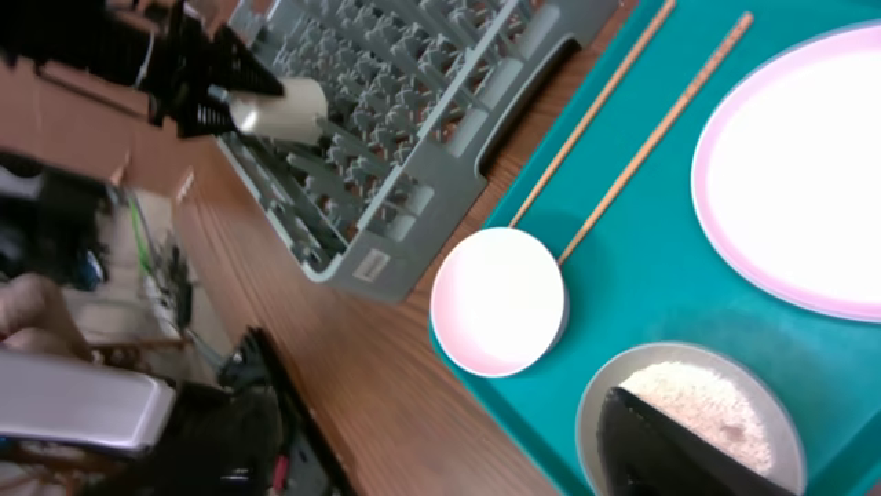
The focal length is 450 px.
how wide the smaller pink dish near <500, 301> is? A rough figure will do. Tell me briefly.
Answer:
The width across the smaller pink dish near <500, 301> works out to 120 mm.
Checking: how far is the smaller pink dish near <500, 301> from my camera right now? A rough figure will do. Tell me briefly.
Answer:
The distance from the camera to the smaller pink dish near <500, 301> is 394 mm.
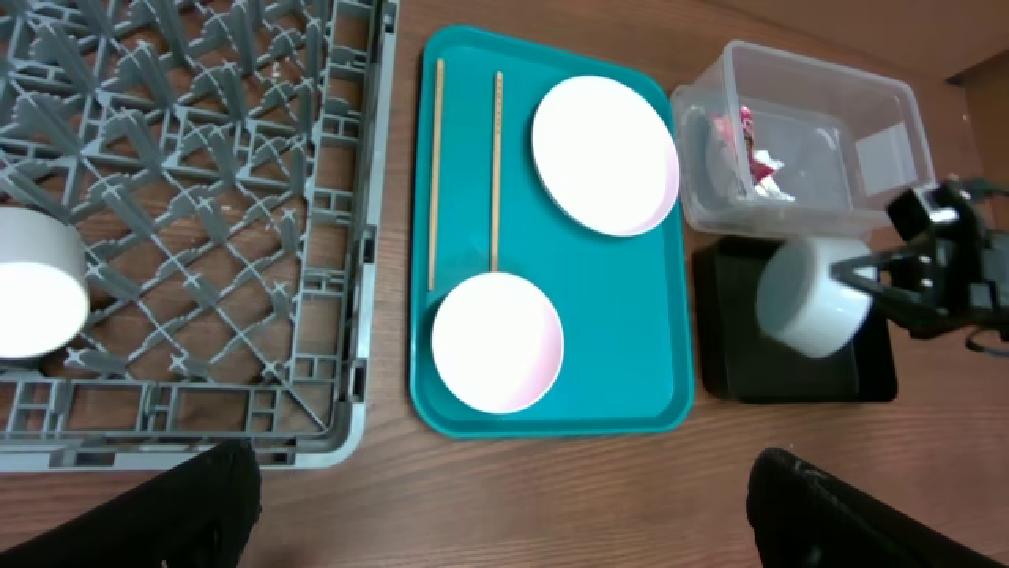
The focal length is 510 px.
how wide the pink plate near <498, 332> is? A rough figure will do. Tell me briefly.
Answer:
The width across the pink plate near <498, 332> works out to 117 mm.
Checking: how far is the pink plate near <498, 332> from my camera right now? A rough figure will do. Tell me briefly.
Answer:
The distance from the camera to the pink plate near <498, 332> is 465 mm.
